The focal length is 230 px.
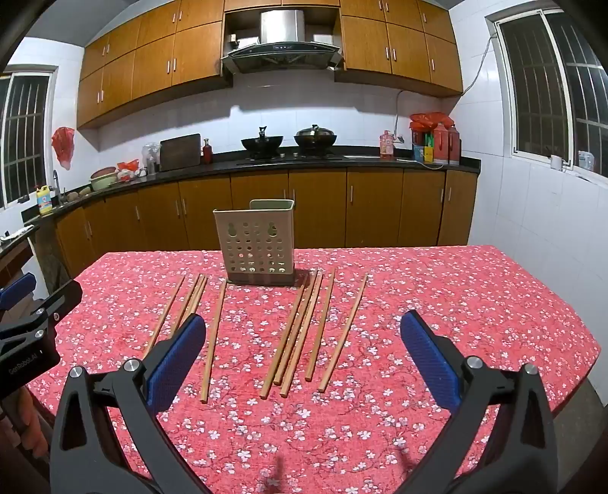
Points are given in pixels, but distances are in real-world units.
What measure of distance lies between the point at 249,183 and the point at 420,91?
1.749m

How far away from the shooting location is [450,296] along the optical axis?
354mm

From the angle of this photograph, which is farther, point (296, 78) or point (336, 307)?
point (296, 78)

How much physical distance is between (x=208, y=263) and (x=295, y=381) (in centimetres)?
34.7

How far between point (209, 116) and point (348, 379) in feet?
6.918

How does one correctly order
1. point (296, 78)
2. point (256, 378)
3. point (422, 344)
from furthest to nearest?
point (296, 78) > point (256, 378) > point (422, 344)

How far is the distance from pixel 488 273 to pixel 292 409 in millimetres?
495

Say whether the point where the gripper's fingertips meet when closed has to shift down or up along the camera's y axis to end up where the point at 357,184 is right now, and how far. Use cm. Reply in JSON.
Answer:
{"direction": "up", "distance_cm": 43.9}

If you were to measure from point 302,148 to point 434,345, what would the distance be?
170.2cm

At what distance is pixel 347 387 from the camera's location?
0.220m

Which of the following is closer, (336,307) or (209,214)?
(336,307)

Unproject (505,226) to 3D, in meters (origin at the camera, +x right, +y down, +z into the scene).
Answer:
(1.460, -0.149, 1.226)

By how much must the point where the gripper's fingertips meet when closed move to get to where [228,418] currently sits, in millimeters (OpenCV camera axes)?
(-77, 137, 52)

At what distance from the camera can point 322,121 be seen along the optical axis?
5.807ft

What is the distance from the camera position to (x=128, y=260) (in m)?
0.497

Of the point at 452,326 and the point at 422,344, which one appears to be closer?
the point at 422,344

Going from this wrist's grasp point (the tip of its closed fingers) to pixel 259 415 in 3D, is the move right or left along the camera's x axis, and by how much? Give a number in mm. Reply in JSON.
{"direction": "left", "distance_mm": 46}

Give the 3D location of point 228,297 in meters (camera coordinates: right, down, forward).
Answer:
(-0.128, 0.086, 0.379)

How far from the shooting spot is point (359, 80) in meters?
1.548

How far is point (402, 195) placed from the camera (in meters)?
1.502

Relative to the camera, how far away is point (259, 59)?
127.7 centimetres

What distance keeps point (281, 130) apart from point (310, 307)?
1791 millimetres

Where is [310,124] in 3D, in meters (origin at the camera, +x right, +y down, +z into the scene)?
(0.056, -1.026, 1.773)

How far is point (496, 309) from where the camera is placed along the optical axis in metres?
0.298

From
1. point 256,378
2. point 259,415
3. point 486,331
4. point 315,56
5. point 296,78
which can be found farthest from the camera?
point 296,78

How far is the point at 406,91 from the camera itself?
1.665 meters

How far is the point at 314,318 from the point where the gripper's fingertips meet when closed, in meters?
0.214
